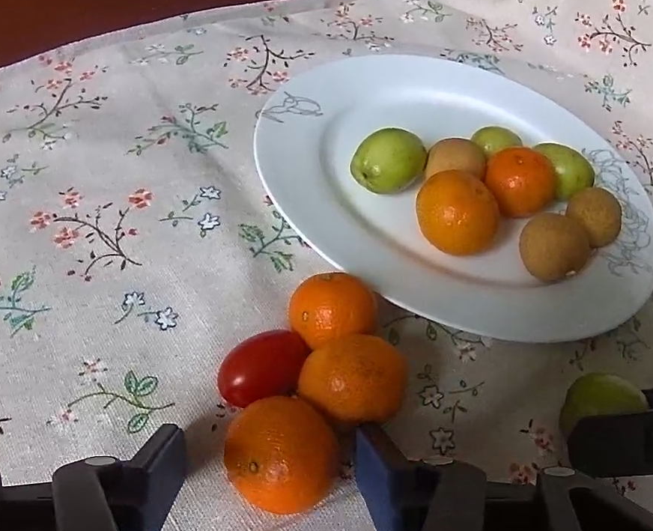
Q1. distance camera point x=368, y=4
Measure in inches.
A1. 15.5 in

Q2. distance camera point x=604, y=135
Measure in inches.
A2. 13.2 in

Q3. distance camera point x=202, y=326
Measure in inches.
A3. 7.6 in

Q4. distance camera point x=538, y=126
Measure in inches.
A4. 12.0 in

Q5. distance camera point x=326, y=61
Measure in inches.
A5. 12.7 in

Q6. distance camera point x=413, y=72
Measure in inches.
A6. 12.5 in

